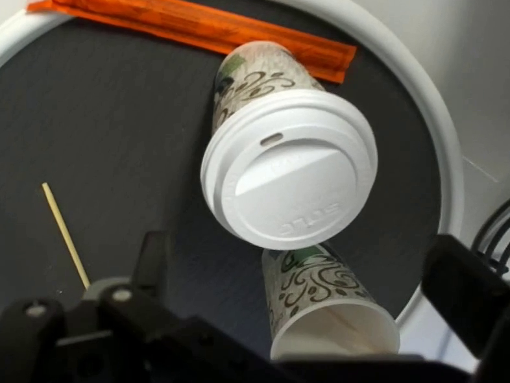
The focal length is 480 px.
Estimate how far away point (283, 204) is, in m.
0.240
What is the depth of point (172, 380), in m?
0.094
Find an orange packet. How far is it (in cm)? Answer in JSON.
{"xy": [183, 23], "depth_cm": 30.6}
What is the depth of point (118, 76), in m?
0.331
